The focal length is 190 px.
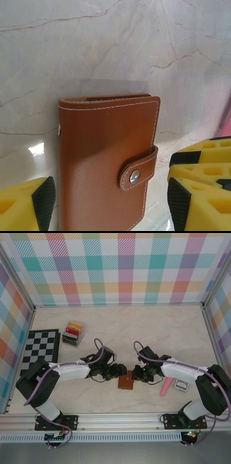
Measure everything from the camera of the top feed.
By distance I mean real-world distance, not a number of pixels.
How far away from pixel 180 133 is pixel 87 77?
0.13 metres

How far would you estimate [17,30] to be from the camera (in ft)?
0.26

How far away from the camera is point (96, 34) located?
0.339ft

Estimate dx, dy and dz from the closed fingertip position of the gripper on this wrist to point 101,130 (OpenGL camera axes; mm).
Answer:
(-6, 28, -7)

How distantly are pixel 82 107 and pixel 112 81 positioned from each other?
38 millimetres

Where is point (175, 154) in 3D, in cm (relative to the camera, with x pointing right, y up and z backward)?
(4.8, -3.1, -15.0)

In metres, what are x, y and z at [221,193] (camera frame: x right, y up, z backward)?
(0.040, -0.030, -0.072)

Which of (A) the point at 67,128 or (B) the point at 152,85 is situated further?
(B) the point at 152,85

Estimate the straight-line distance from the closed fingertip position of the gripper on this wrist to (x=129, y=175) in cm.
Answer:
3.1

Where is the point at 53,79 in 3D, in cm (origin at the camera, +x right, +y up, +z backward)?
(-3.1, 1.8, -9.4)

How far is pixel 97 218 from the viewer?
0.12 m

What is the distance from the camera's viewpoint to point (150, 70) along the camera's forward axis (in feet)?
0.46

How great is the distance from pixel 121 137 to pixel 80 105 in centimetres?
3.6

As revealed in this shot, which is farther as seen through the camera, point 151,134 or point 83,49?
point 151,134

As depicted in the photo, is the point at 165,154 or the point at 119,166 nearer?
the point at 119,166

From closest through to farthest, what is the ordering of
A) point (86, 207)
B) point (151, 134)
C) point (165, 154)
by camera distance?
1. point (86, 207)
2. point (151, 134)
3. point (165, 154)

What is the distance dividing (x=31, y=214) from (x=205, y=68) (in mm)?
201

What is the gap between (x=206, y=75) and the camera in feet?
0.67

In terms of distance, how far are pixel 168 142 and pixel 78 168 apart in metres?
0.12

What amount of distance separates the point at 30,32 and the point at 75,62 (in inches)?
1.02

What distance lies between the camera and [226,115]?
282 mm

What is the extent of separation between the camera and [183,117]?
194mm

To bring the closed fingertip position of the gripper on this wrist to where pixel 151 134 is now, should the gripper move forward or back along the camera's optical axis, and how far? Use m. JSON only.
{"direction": "forward", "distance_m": 0.041}

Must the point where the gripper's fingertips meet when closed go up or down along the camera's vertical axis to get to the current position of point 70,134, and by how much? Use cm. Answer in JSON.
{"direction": "up", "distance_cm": 2.6}

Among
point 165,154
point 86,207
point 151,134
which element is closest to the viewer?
point 86,207

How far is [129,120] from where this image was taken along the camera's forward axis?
0.369ft

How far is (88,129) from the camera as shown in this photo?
0.309ft
